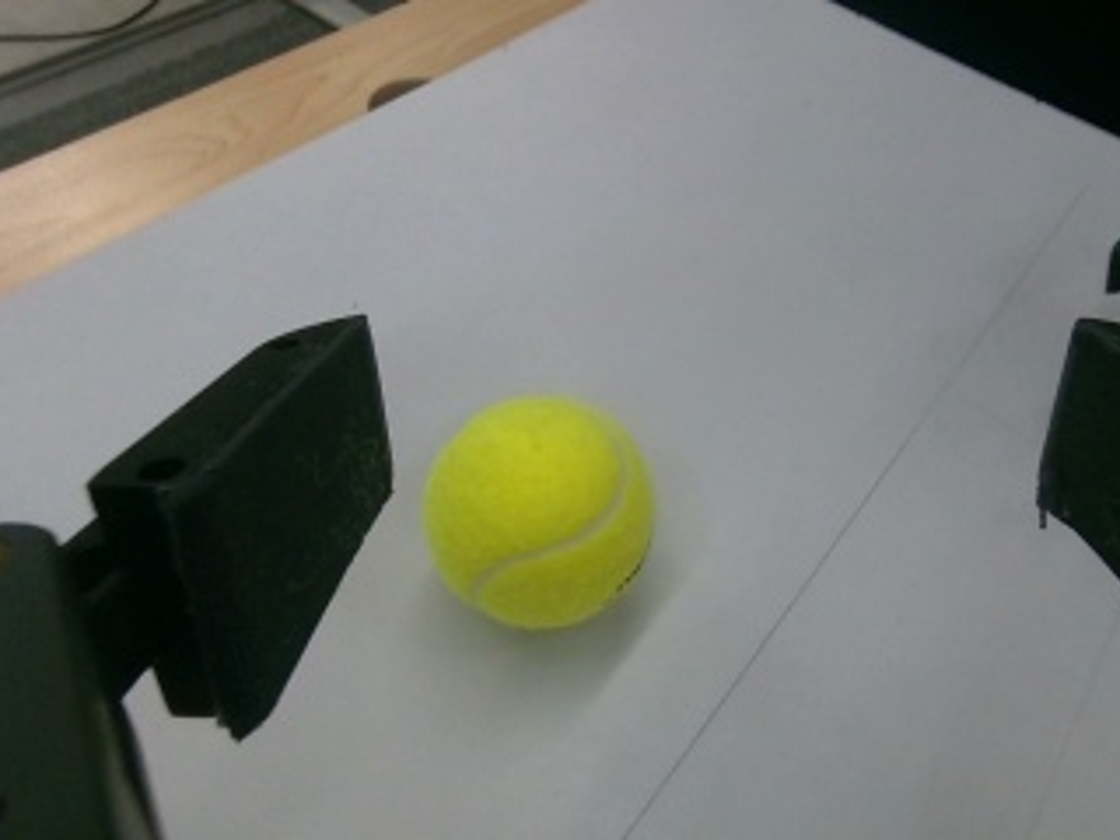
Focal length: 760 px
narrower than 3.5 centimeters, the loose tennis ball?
No

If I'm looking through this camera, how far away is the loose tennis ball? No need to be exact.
19 centimeters

